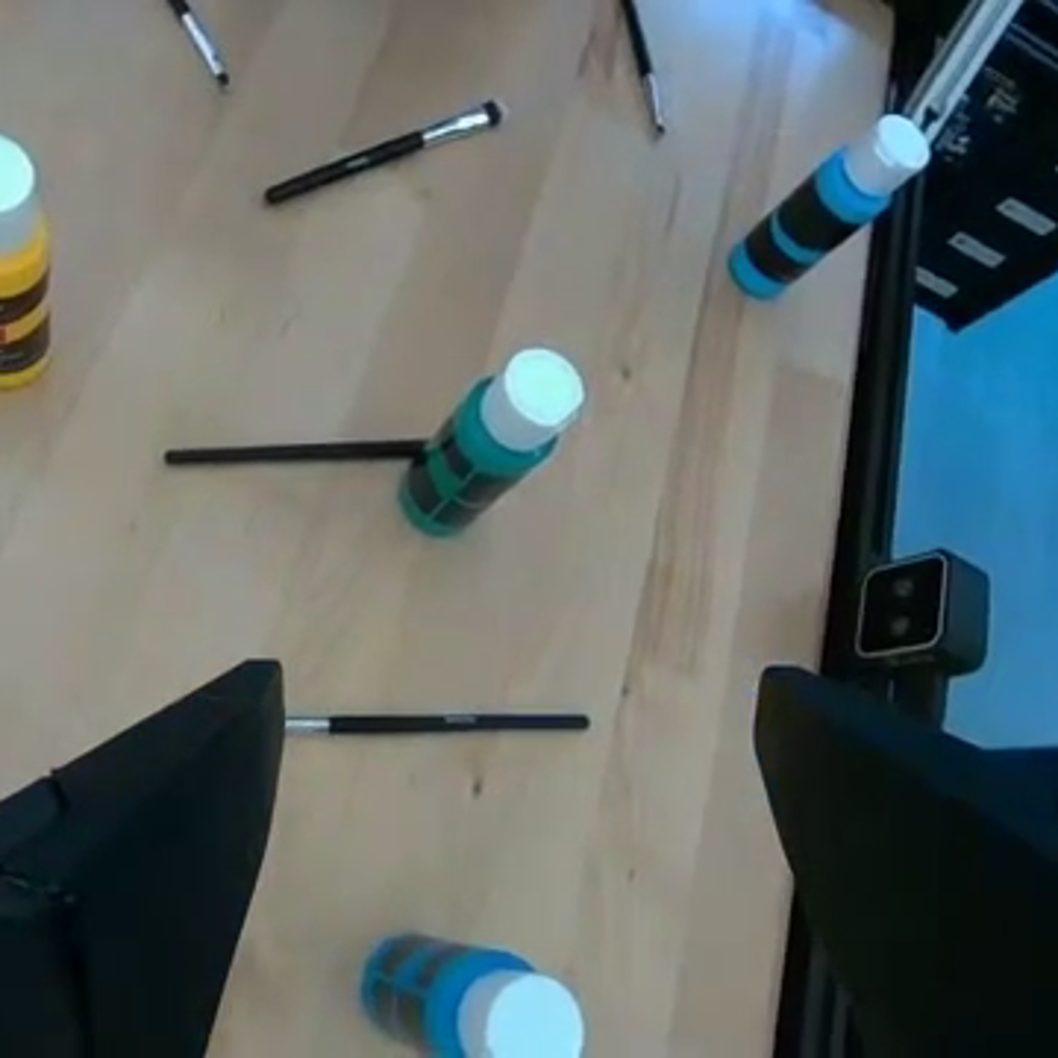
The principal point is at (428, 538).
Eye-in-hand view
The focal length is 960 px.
Q: I need the 3D location of the teal bottle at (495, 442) in the camera's coordinate frame (x right, y up, z forward). What is it in cm?
A: (2.1, 3.1, 30.7)
